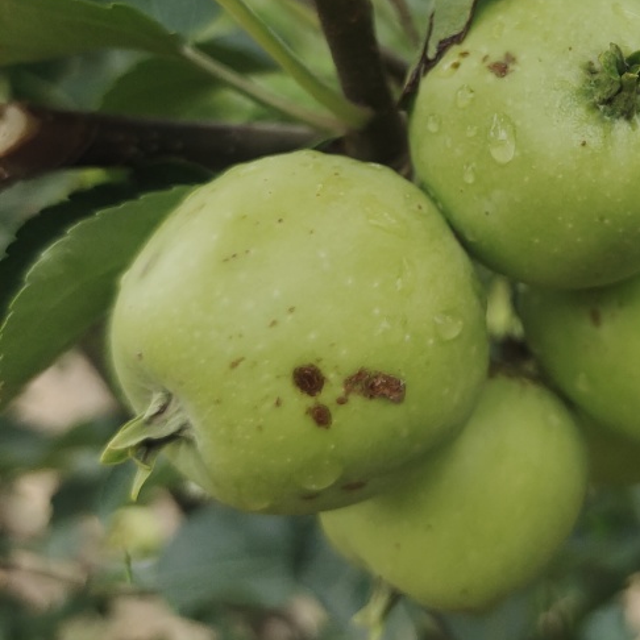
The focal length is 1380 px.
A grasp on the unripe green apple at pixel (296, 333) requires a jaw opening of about six centimetres.
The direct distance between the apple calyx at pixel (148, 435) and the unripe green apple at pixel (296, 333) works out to three centimetres.
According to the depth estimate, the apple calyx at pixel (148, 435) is twenty-one centimetres from the camera.
